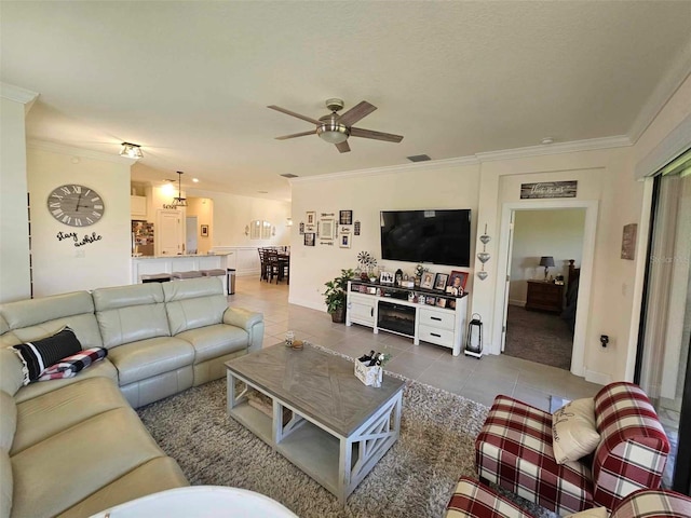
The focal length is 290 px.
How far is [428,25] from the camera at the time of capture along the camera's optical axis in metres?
1.62

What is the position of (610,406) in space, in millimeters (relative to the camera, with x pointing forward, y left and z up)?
(1534, -1381, -768)

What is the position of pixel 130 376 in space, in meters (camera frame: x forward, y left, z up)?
(2.33, 1.70, -0.93)

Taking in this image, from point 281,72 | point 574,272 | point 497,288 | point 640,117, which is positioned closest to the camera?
point 281,72

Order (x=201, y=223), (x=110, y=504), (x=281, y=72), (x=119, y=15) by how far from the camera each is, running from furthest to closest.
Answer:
(x=201, y=223)
(x=281, y=72)
(x=119, y=15)
(x=110, y=504)

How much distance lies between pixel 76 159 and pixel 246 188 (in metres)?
3.69

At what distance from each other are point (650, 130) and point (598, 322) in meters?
1.99

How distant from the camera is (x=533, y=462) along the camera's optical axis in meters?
1.56

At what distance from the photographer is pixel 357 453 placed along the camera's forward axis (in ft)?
6.61

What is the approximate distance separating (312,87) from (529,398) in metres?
3.48

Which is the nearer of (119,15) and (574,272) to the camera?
(119,15)

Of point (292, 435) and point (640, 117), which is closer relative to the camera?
point (292, 435)

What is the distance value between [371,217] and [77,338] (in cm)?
407

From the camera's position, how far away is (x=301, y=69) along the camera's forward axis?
209 centimetres

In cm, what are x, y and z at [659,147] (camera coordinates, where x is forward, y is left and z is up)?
(211, -224, 80)

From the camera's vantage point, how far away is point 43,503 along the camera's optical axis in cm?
112

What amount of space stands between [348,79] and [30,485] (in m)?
2.79

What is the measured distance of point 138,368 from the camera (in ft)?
7.79

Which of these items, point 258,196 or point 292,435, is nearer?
point 292,435

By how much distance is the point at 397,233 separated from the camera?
184 inches

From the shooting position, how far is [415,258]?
456 centimetres

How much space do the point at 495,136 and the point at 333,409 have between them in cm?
319

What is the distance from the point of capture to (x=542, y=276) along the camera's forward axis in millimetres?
6566
